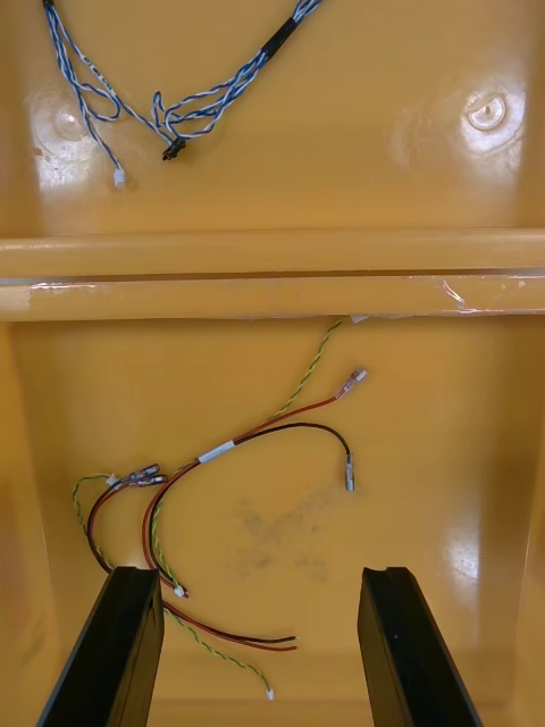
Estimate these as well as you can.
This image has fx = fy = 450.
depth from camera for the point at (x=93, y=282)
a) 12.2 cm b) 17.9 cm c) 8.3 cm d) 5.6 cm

b

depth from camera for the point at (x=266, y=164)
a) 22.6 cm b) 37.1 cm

a

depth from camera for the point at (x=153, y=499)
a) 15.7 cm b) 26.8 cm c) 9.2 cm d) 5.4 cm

b

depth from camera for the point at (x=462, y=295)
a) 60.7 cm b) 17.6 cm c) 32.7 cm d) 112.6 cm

b

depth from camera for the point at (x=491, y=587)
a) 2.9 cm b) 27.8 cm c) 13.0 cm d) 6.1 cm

b

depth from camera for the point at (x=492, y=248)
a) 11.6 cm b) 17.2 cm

b

